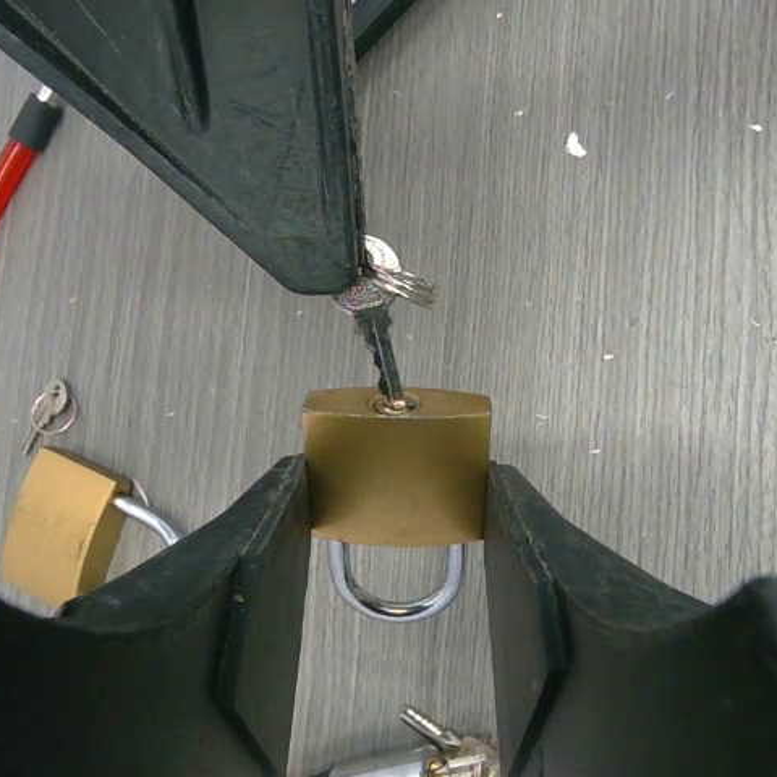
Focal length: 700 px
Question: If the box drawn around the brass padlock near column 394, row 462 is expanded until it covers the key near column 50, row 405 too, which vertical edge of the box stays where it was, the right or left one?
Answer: right

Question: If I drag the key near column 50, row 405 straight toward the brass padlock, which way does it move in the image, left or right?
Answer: right

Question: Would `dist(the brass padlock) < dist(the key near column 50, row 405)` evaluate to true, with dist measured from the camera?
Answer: yes

